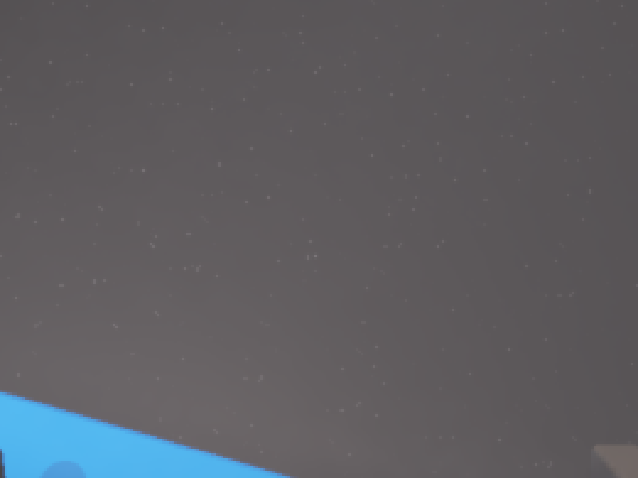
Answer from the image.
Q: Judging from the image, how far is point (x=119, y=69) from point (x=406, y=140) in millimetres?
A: 553 mm.
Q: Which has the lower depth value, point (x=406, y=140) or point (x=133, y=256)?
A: Point (x=133, y=256).
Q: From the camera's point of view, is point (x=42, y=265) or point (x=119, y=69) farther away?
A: Point (x=119, y=69).
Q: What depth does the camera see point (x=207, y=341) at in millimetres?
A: 1093 mm.
